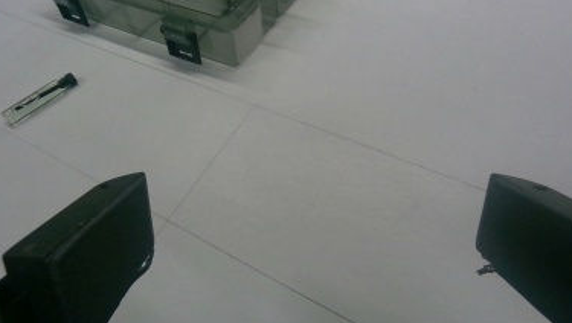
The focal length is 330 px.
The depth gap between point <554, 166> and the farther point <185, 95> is 4cm.
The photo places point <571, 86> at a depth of 22cm.
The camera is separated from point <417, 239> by 17cm.
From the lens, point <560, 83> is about 22cm away.
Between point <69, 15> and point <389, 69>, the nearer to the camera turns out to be point <389, 69>.
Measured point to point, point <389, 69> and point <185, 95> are 14cm apart.
